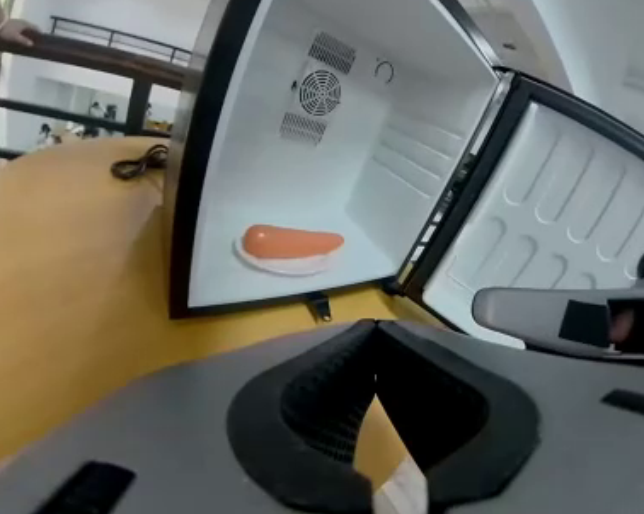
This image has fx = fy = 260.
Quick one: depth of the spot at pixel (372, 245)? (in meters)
0.553 m
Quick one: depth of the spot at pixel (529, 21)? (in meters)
0.929 m
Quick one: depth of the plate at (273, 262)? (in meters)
0.404 m
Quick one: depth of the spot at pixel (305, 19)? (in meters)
0.303 m
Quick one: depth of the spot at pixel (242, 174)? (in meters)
0.453 m
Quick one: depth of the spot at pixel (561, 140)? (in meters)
0.259 m
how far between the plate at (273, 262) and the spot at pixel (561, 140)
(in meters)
0.492 m
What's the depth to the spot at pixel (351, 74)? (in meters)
0.400 m
